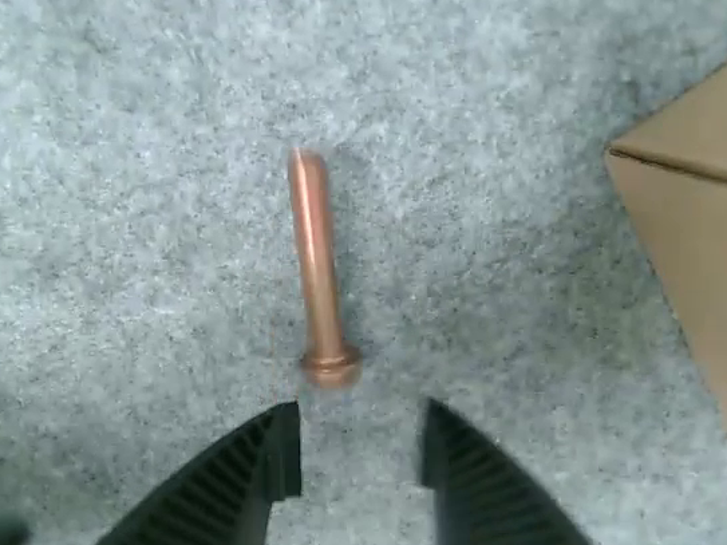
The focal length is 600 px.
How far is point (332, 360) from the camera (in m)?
0.192
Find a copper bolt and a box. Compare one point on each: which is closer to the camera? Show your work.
Copper bolt: at (317, 264), depth ≈ 18.0 cm
Box: at (716, 240), depth ≈ 15.1 cm
Depths: 15.1 < 18.0
Closer to the camera: box
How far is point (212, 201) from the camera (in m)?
0.176
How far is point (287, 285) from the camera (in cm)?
18.9
